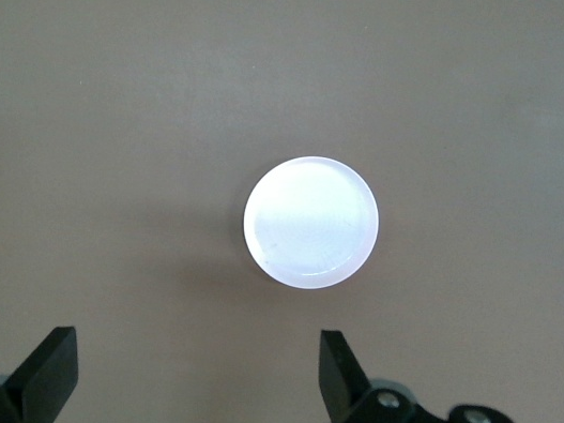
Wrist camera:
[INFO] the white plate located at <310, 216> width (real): 18.4 centimetres
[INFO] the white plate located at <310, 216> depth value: 58.4 centimetres
